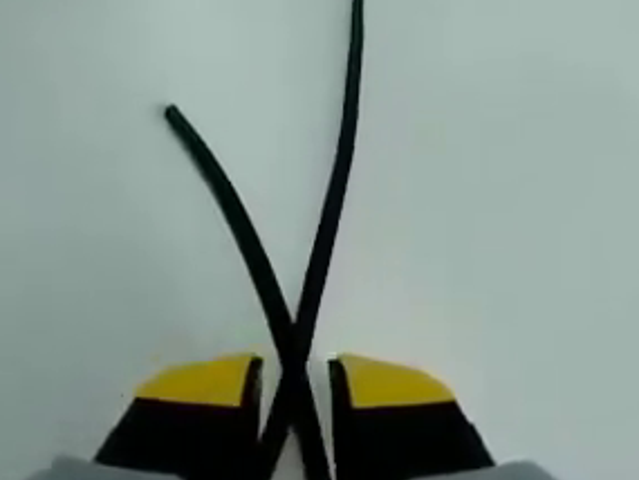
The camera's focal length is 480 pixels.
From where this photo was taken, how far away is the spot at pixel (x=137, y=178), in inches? 6.8 in.
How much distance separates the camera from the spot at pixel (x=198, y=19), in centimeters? 21.9 cm.
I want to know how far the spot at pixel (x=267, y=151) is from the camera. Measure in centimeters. 18.3 cm.
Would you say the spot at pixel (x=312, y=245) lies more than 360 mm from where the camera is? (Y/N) N.
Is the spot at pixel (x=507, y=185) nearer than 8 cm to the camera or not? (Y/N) N.
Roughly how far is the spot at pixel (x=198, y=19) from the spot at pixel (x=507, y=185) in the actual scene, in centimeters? 17.3 cm.
